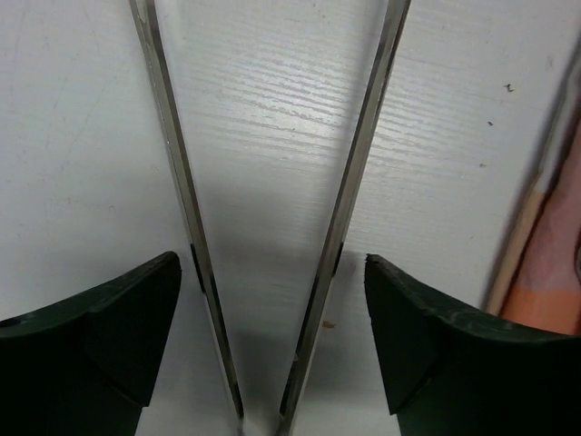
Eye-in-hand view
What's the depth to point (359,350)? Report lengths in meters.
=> 0.170 m from the camera.
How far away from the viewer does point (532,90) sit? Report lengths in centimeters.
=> Depth: 15.5 cm.
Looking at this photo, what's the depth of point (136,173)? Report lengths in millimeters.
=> The camera is 153 mm from point (136,173).
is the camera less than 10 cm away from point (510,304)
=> No
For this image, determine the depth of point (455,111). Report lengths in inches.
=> About 6.1 in from the camera.
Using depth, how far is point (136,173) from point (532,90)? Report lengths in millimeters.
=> It's about 177 mm.
